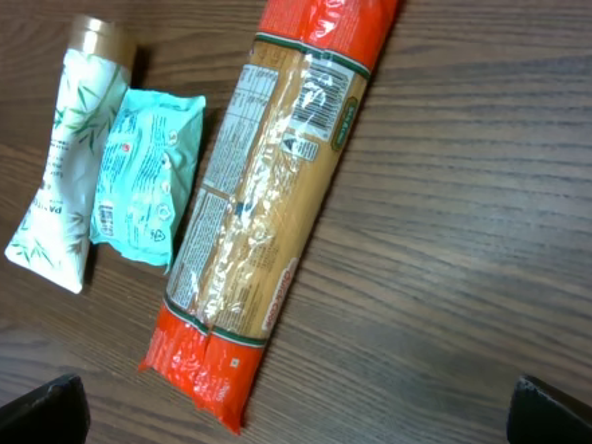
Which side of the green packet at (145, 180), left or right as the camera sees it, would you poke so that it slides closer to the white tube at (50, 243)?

Right.

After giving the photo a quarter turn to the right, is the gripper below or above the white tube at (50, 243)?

Below.

